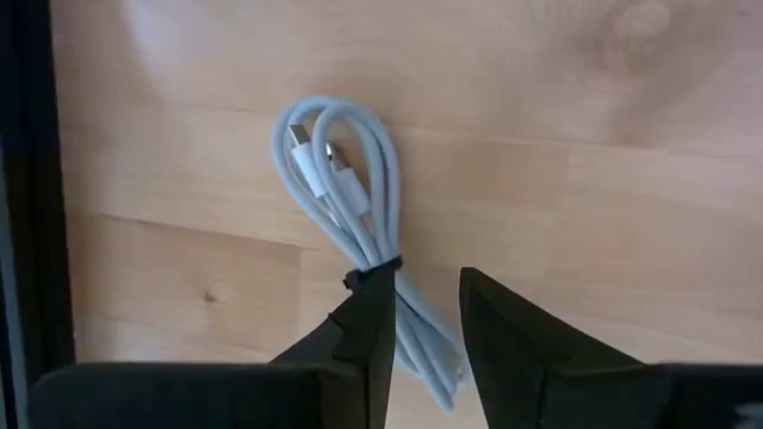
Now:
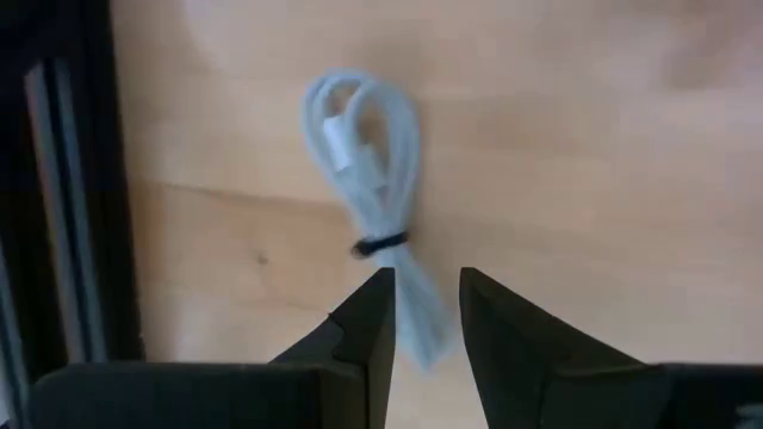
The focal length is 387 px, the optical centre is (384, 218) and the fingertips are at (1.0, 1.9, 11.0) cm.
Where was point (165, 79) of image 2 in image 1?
[112, 104]
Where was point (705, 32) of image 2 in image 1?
[646, 89]
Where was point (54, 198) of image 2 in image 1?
out of view
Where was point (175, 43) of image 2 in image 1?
[125, 67]
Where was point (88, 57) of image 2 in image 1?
[22, 78]
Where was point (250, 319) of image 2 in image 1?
[195, 359]
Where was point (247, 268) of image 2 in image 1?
[193, 306]
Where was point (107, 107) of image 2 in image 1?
[45, 131]
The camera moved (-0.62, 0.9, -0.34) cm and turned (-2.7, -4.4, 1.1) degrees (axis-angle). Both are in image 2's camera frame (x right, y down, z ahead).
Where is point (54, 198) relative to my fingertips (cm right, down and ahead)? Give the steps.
Match in image 1: out of view, so can't triangulate
Depth by eye ≈ 19.1 cm
Right of the camera ≈ -16.6 cm
Down from the camera ≈ -1.0 cm
From the fingertips = (right, down, depth) - fingertips = (-16.6, -1.0, 19.1) - (1.0, 1.9, 11.0) = (-17.6, -2.9, 8.1) cm
Between the fingers? no
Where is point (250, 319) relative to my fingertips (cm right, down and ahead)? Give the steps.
Match in image 1: (195, 359)
Lens distortion: small
Corrected for the turn = (195, 359) rotated by (2.7, 4.4, -1.1) degrees = (236, 338)
Shift in y = 338 - 319 = 19 px
Pixels from centre = 338 - 218 = 120 px
Depth = (focal length * move down - pixels from centre * move ahead) / shift = (387 * 0.9 - 120 * (-0.34)) / 19 = (348.3 - (-40.8)) / 19 = 389.1 / 19 = 20.5 cm
Right of the camera = (x - centre x) * depth / focal length = (250 - 384) * 20.5 / 387 = -7.1 cm
Down from the camera = (y - centre y) * depth / focal length = (319 - 218) * 20.5 / 387 = 5.4 cm
From the fingertips = (right, down, depth) - fingertips = (-7.1, 5.4, 20.5) - (1.0, 1.9, 11.0) = (-8.1, 3.5, 9.5) cm
Between the fingers? no
